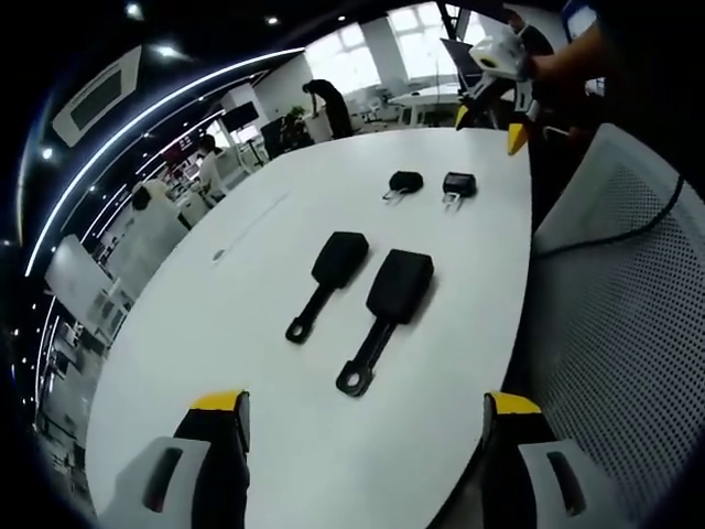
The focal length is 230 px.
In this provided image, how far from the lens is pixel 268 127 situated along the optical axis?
7.955 feet

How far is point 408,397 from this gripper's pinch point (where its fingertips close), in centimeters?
8.5

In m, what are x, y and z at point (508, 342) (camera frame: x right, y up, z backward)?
(0.133, -0.055, -0.180)

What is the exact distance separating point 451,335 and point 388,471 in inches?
5.31

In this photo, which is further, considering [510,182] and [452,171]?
[452,171]

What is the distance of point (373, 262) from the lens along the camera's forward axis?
29.7 centimetres

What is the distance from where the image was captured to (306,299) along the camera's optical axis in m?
0.293

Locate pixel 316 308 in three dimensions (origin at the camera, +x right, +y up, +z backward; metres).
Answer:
(-0.055, -0.030, -0.273)

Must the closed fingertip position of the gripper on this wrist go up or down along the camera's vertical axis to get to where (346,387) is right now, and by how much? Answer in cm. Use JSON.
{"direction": "down", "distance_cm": 3.8}

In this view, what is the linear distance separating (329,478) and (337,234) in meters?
0.284

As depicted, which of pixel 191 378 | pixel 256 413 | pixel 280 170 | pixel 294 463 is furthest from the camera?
pixel 280 170

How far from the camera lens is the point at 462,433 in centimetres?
14.6

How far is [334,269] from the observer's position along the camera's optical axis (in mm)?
276

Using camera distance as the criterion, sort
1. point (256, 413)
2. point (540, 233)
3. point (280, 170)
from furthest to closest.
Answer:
point (280, 170) → point (540, 233) → point (256, 413)

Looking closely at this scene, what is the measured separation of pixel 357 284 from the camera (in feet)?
0.926

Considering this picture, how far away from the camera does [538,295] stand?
199mm

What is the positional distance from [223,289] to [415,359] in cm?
36.3

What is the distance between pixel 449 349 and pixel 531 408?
125 millimetres

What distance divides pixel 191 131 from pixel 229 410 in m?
5.930

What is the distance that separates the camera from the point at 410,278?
22.4cm

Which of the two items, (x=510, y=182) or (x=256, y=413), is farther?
(x=510, y=182)

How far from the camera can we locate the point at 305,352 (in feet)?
0.800

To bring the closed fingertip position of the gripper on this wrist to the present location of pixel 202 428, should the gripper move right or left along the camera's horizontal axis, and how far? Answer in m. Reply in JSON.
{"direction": "left", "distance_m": 0.067}

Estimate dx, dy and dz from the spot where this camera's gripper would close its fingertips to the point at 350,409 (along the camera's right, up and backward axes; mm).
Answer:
(-15, -56, -74)

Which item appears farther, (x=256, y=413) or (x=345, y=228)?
(x=345, y=228)

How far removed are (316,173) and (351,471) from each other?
658mm

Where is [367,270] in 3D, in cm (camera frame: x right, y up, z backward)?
(0.5, 1.5, -29.2)
